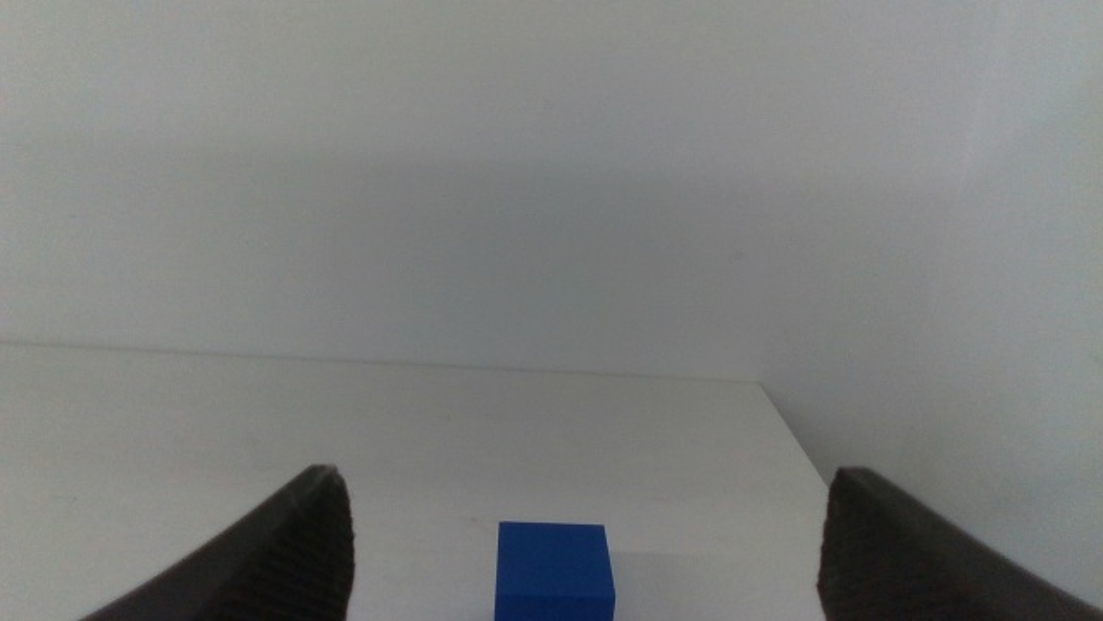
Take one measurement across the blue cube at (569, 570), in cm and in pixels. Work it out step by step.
Actual span ≈ 5.0 cm
Edges: (497, 570), (610, 570)
Apparent span = 610 − 497 = 113 px
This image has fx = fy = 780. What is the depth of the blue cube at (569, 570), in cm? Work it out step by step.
Distance from the camera = focal length × actual span / apparent span = 780 × 5.0 / 113 = 34.5 cm
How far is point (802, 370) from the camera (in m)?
0.687
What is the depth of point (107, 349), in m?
0.649
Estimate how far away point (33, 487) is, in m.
0.451
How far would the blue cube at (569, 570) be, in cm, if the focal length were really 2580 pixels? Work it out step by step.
Distance from the camera = focal length × actual span / apparent span = 2580 × 5.0 / 113 = 114.2 cm
